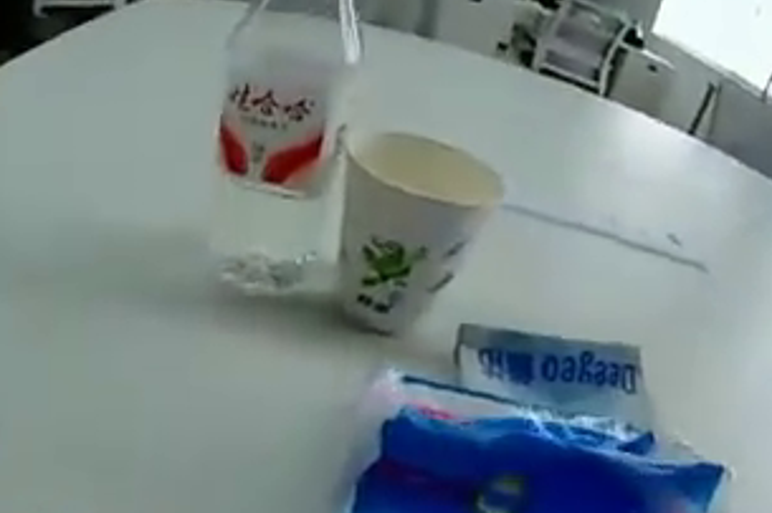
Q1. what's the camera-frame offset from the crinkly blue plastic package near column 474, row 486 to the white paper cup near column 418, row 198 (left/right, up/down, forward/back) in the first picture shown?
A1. 1.2 cm left, 9.9 cm up, 4.5 cm forward

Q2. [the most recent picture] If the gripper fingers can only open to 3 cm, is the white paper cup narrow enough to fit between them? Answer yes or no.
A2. no

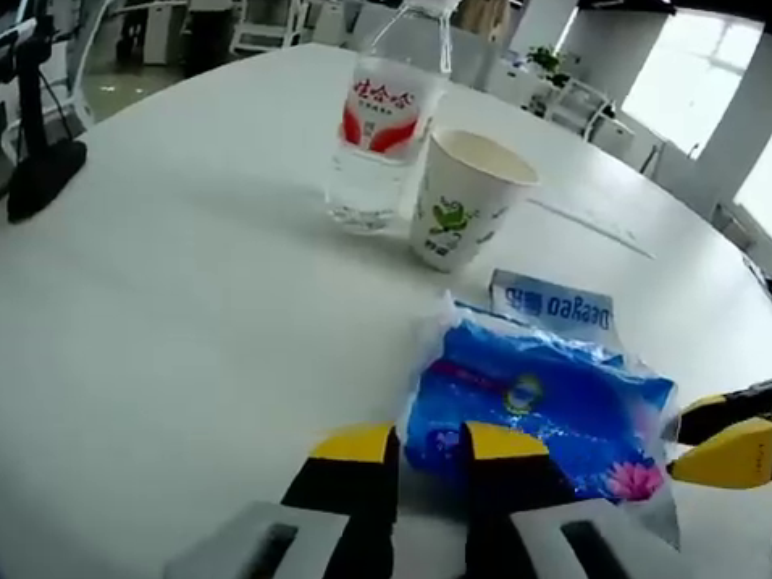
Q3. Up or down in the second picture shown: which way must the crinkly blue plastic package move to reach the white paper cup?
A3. up

